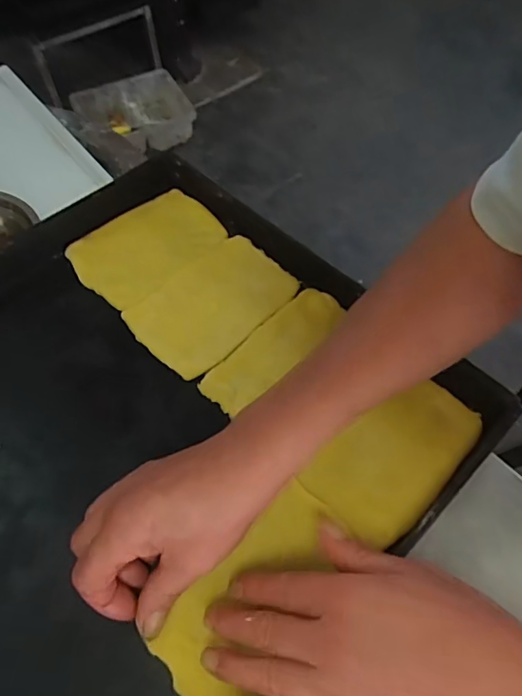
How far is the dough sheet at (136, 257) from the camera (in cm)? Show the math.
Edges: (84, 286), (205, 207)
Real span: about 14.1 cm
Apparent span = sqrt((205 - 84)^2 + (286 - 207)^2) = 145 px
Focal length: about 530 px
Distance from the camera = focal length * real span / apparent span = 530 * 14.1 / 145 = 51.5 cm
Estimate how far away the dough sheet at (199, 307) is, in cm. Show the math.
Edges: (151, 353), (277, 263)
Real span: about 14.2 cm
Apparent span = sqrt((277 - 151)^2 + (353 - 263)^2) = 155 px
Distance from the camera = focal length * real span / apparent span = 530 * 14.2 / 155 = 48.6 cm
